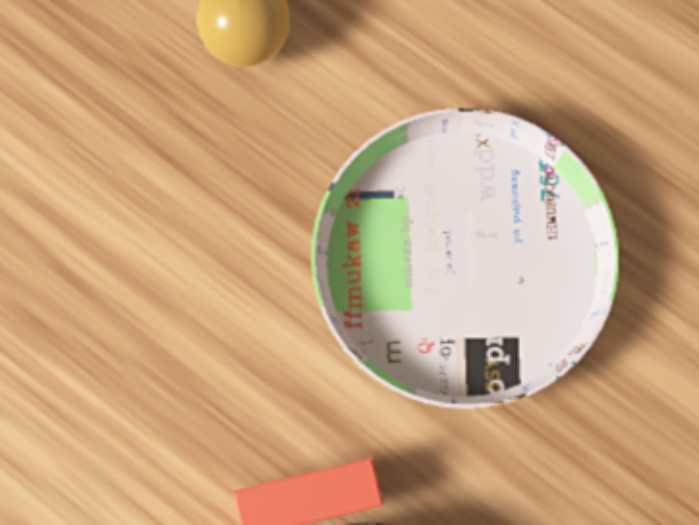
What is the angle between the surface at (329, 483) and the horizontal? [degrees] Around 0 degrees
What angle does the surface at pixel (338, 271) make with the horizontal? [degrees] Around 0 degrees
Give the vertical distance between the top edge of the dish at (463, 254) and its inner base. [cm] Around 1.6 cm
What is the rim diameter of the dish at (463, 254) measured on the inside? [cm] Around 12.2 cm
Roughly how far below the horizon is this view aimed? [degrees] Around 80 degrees
